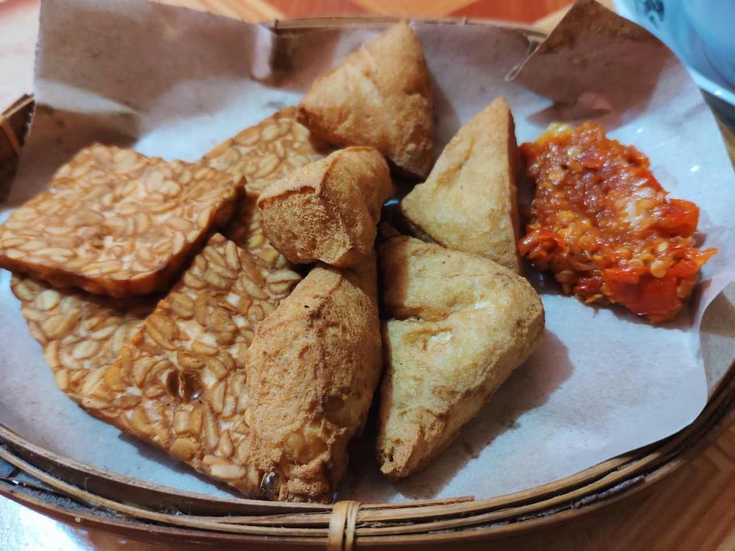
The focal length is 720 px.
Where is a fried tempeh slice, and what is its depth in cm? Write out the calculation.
Pixel: (196, 364)
Edges: (165, 450), (236, 247)
Span in pixels = √((236 − 165)² + (450 − 247)²) = 215 px
Actual span ≈ 5.3 cm
Depth = focal length × actual span ÷ span in pixels = 720 × 5.3 ÷ 215 = 17.7 cm
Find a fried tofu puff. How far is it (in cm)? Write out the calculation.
Pixel: (445, 346)
Edges: (403, 476), (474, 256)
Span in pixels = √((474 − 403)² + (476 − 256)²) = 231 px
Actual span ≈ 5.5 cm
Depth = focal length × actual span ÷ span in pixels = 720 × 5.5 ÷ 231 = 17.1 cm
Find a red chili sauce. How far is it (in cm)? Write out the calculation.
Pixel: (608, 224)
Edges: (536, 140), (681, 306)
Span in pixels = √((681 − 536)² + (306 − 140)²) = 220 px
Actual span ≈ 6.0 cm
Depth = focal length × actual span ÷ span in pixels = 720 × 6.0 ÷ 220 = 19.6 cm
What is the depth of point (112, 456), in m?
0.180
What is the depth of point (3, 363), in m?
0.192
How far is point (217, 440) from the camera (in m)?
0.172
